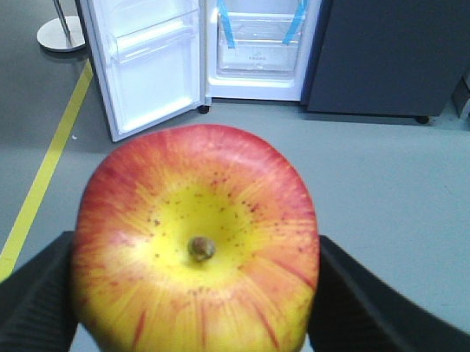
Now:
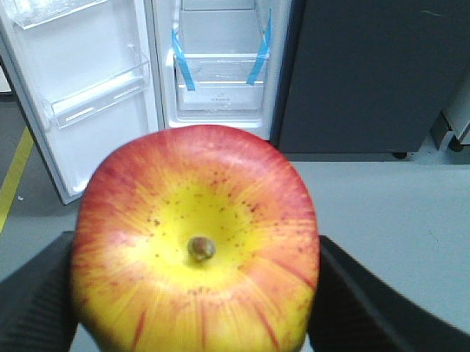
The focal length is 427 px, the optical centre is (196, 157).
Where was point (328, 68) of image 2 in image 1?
[359, 28]
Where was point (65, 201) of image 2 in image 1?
[115, 139]
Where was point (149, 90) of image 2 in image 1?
[196, 40]
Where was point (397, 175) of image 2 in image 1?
[418, 137]
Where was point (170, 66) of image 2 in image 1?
[214, 23]
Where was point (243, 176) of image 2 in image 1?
moved
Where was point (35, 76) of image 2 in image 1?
[104, 14]
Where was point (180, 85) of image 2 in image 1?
[221, 43]
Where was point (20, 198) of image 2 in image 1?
[74, 137]
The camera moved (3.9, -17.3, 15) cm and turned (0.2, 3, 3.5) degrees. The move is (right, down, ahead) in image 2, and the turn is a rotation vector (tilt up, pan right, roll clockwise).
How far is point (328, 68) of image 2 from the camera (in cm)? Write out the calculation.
Match in image 1: (359, 28)
Lens distortion: small
With the camera's turn undone = (359, 28) rotated by (-0.2, -3, -3.5) degrees = (326, 23)
Shift in y = 23 − 68 = -45 px
Pixels from centre = 23 − 157 = -134 px
Depth = (focal length × move down − pixels from centre × move ahead) ÷ shift = (427 × (-17.3) − (-134) × 15) ÷ (-45) = (-7387.1 − (-2010)) ÷ (-45) = -5377.1 ÷ (-45) = 119.5 cm
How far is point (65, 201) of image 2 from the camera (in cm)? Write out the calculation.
Match in image 1: (115, 139)
Lens distortion: small
With the camera's turn undone = (115, 139) rotated by (-0.2, -3, -3.5) degrees = (91, 146)
Shift in y = 146 − 201 = -55 px
Pixels from centre = 146 − 157 = -11 px
Depth = (focal length × move down − pixels from centre × move ahead) ÷ shift = (427 × (-17.3) − (-11) × 15) ÷ (-55) = (-7387.1 − (-165)) ÷ (-55) = -7222.1 ÷ (-55) = 131.3 cm
